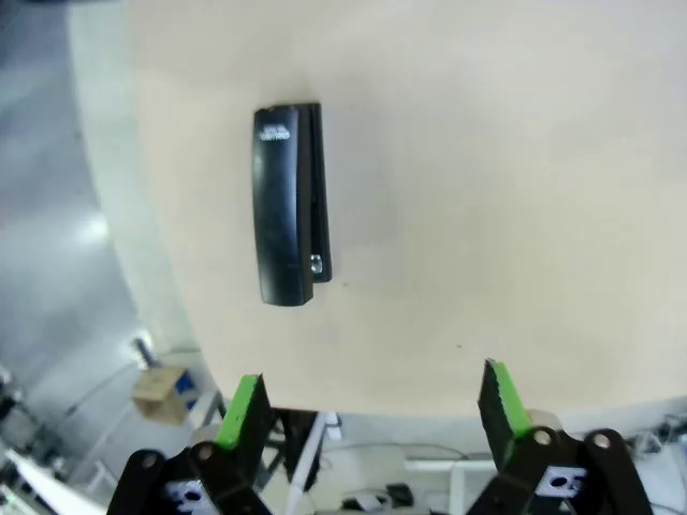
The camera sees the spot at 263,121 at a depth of 18cm.
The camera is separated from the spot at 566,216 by 19cm.
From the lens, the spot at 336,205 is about 21cm away.
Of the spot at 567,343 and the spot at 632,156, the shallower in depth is the spot at 632,156.
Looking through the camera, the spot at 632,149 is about 17cm away.
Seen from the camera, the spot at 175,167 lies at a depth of 22cm.
